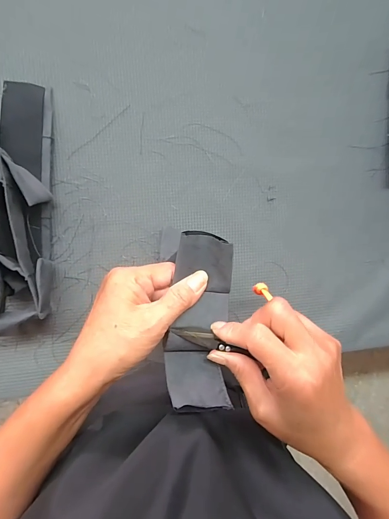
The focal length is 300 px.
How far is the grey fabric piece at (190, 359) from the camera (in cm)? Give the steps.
Edges: (198, 230), (198, 408)
Real size ≈ 13.1 cm
Apparent size = 408 - 230 = 178 px
Distance from the camera = focal length × real size / apparent size = 300 × 13.1 / 178 = 22.1 cm
